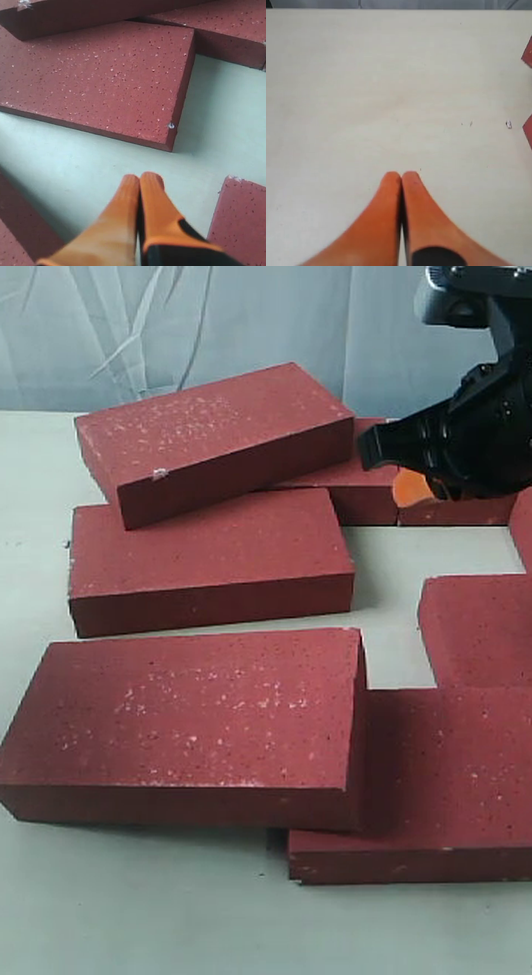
Looking at this photo, what's the depth of the brick at (93, 77)?
Options: 28.0 cm | 14.3 cm
Answer: 28.0 cm
Which one is deeper in the image, pixel (95, 125) or pixel (161, 254)?
Options: pixel (95, 125) | pixel (161, 254)
Answer: pixel (95, 125)
Which is closer: pixel (74, 107), pixel (10, 125)?
Options: pixel (10, 125) | pixel (74, 107)
Answer: pixel (74, 107)
Tell me how far into the scene pixel (12, 78) sits, measured from the camera.
Options: 30.5 cm | 4.6 cm | 16.2 cm | 8.6 cm
Answer: 30.5 cm
Range to pixel (14, 216)?
Options: 112.6 cm | 11.1 cm | 24.0 cm | 52.0 cm
Answer: 24.0 cm
